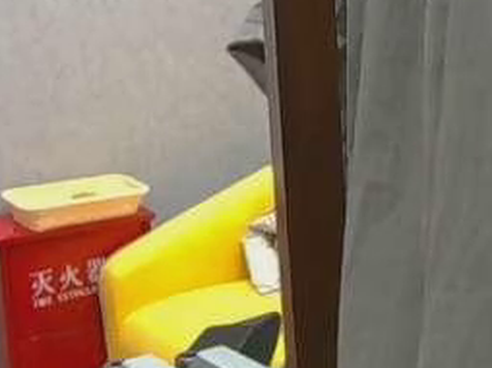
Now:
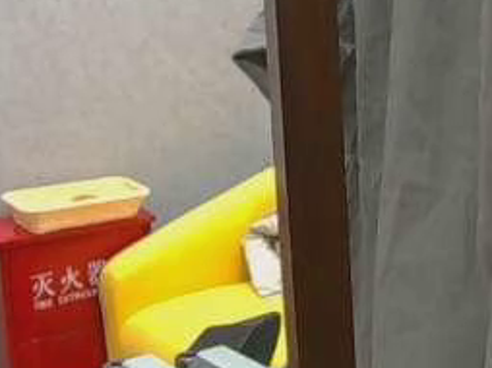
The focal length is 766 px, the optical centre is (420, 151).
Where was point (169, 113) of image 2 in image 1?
[169, 111]
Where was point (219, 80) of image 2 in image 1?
[218, 77]
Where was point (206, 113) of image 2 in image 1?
[206, 111]
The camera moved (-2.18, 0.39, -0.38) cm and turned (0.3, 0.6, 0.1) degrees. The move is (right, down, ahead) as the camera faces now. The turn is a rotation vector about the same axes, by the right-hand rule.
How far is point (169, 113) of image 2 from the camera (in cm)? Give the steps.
Same point in image 1: (169, 111)
Lens distortion: small
Corrected for the turn = (169, 111) rotated by (-0.3, -0.6, -0.1) degrees = (160, 115)
Parallax in x = 160 - 169 = -9 px, too small to triangulate
Depth by eye ≈ 202.3 cm
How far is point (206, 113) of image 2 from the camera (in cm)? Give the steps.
Same point in image 1: (206, 111)
Lens distortion: small
Corrected for the turn = (206, 111) rotated by (-0.3, -0.6, -0.1) degrees = (197, 115)
Parallax in x = 197 - 206 = -9 px, too small to triangulate
Depth by eye ≈ 209.5 cm
